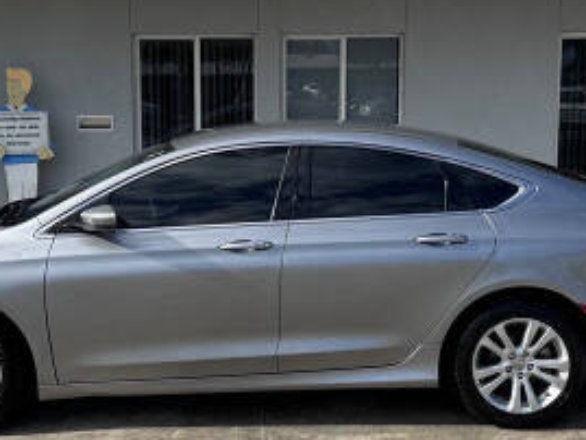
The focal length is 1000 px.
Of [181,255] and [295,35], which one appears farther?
[295,35]

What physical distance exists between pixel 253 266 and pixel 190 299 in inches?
14.3

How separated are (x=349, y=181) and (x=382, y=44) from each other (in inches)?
208

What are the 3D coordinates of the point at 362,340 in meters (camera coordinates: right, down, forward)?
(0.36, 0.63, 5.20)

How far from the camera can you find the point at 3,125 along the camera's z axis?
9.71 metres

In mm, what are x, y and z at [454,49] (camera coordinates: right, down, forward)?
(1653, -1759, 10240)

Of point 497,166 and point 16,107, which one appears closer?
point 497,166

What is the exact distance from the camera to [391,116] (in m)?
10.4

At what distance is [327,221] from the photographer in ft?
17.2

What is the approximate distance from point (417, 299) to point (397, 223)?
16.1 inches

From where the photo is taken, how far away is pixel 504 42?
1027 cm

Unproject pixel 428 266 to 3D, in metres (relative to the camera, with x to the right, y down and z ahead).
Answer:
(0.69, 0.24, 5.16)

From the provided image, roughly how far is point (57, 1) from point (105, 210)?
553 centimetres

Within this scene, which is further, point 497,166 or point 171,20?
point 171,20

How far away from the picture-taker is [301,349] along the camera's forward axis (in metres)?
5.18

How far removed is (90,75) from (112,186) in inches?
201

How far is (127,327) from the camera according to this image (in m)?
5.09

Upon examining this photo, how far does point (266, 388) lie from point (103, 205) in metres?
1.28

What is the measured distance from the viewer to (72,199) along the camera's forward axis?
5.25 meters

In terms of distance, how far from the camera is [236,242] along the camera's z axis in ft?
16.8

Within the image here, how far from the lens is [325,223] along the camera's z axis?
523 centimetres
